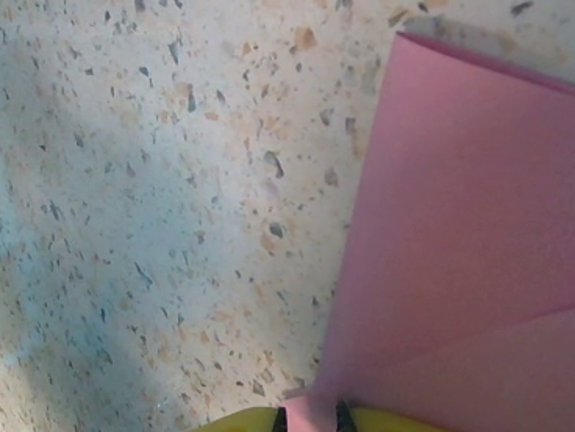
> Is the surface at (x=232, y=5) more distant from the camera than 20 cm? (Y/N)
N.
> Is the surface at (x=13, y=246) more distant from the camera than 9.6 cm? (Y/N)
Y.
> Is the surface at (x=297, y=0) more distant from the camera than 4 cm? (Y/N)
Y.
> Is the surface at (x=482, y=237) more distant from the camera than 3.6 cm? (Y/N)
Y.
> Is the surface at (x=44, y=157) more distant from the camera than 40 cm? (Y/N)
N.
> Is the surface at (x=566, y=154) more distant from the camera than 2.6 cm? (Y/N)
Y.
